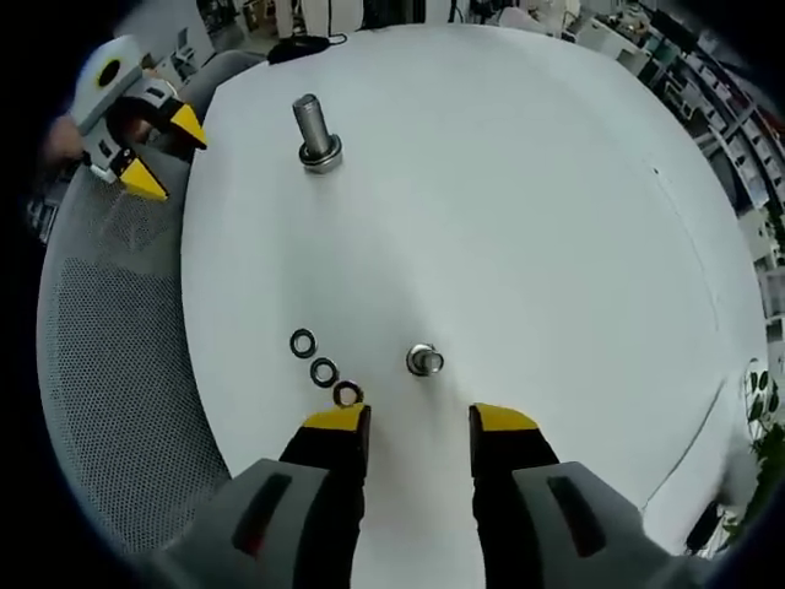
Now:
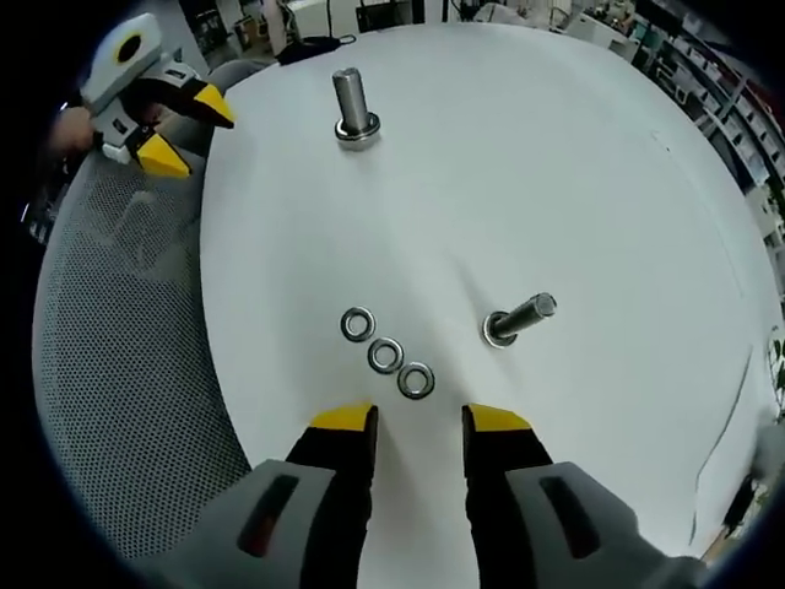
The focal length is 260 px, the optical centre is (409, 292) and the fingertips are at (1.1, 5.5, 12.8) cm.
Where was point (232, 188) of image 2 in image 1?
[209, 204]
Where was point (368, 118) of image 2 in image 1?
[330, 141]
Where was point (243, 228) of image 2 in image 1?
[216, 247]
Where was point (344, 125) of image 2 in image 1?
[307, 148]
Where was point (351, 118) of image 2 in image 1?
[312, 143]
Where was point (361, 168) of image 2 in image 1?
[323, 191]
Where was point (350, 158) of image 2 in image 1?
[313, 181]
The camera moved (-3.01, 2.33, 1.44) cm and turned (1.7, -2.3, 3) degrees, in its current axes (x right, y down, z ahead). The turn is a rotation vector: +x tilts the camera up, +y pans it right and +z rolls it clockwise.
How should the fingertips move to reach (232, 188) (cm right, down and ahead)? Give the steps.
In image 1: (209, 204)
Lens distortion: too large to triangulate
Estimated depth ≈ 18.3 cm
Right of the camera ≈ -16.2 cm
Down from the camera ≈ -9.5 cm
From the fingertips = (right, down, depth) - fingertips = (-16.2, -9.5, 18.3) - (1.1, 5.5, 12.8) = (-17.3, -15.0, 5.5) cm
Between the fingers? no
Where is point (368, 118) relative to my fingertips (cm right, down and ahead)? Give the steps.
In image 1: (330, 141)
Lens distortion: too large to triangulate
Estimated depth ≈ 16.4 cm
Right of the camera ≈ -3.1 cm
Down from the camera ≈ -13.3 cm
From the fingertips = (right, down, depth) - fingertips = (-3.1, -13.3, 16.4) - (1.1, 5.5, 12.8) = (-4.2, -18.8, 3.6) cm
Between the fingers? no
